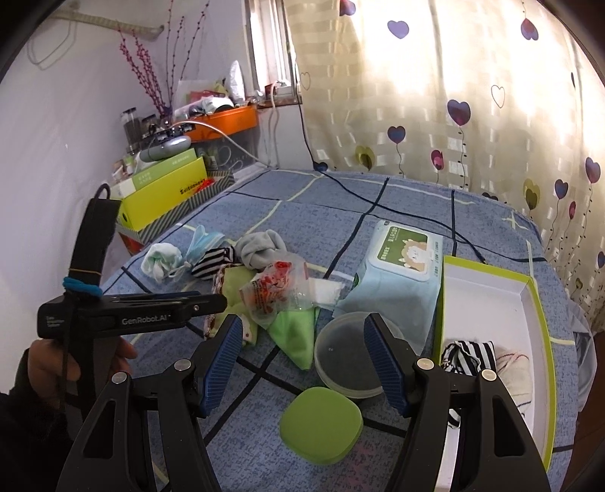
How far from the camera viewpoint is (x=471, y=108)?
33.6 centimetres

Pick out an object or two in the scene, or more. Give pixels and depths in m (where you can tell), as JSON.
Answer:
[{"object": "round lidded container", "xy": [348, 359], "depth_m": 0.154}, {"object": "green lid", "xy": [321, 423], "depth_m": 0.117}, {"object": "orange tray", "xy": [226, 121], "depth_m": 0.570}, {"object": "wipes pack", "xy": [400, 273], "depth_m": 0.199}, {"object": "white sock", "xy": [514, 367]}, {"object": "crinkled plastic bag", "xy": [280, 291], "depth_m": 0.225}]

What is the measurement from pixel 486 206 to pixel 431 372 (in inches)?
19.85

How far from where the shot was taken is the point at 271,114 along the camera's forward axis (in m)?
0.651

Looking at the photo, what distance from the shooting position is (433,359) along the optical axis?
18.1 cm

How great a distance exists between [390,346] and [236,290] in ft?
0.665

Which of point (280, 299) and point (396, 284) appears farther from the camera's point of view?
point (280, 299)

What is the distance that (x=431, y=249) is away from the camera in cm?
22.7

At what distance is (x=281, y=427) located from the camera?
0.117 metres

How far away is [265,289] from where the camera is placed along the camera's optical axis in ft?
0.735

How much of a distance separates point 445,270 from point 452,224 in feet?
0.531

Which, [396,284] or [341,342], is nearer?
[341,342]

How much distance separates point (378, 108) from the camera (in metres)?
0.441

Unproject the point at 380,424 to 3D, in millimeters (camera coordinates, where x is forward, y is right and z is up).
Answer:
(153, 67, -142)

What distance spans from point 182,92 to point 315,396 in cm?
86.7

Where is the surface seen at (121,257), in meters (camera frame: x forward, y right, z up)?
(0.955, -0.953, 0.001)

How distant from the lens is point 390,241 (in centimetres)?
24.0

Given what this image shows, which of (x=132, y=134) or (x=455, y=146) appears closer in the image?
(x=455, y=146)
